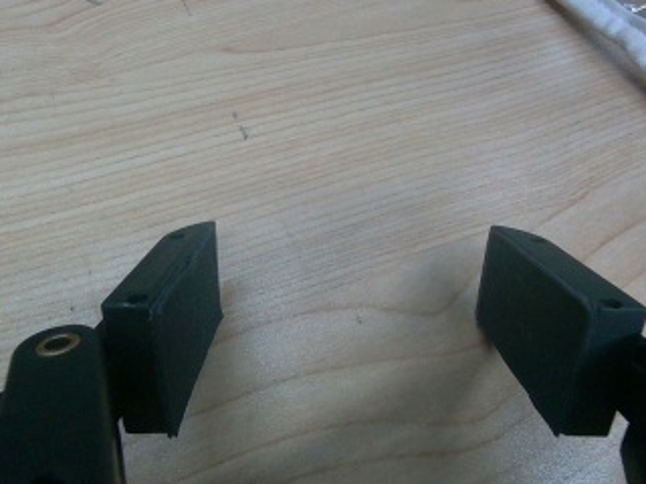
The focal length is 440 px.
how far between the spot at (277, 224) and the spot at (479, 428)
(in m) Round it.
0.07
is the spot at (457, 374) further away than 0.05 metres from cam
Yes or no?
Yes
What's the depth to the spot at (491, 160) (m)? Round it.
0.13
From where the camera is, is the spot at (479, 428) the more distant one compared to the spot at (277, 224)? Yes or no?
No
